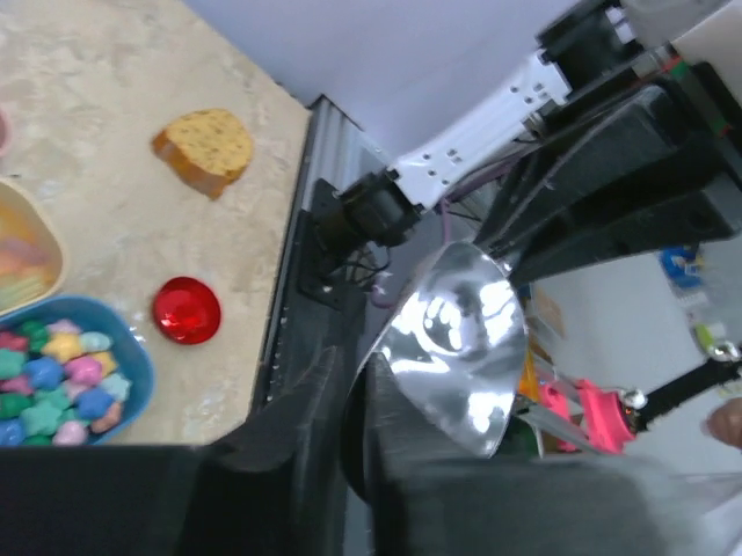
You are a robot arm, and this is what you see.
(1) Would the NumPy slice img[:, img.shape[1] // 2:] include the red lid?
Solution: no
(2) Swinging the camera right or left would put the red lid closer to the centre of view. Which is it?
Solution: left
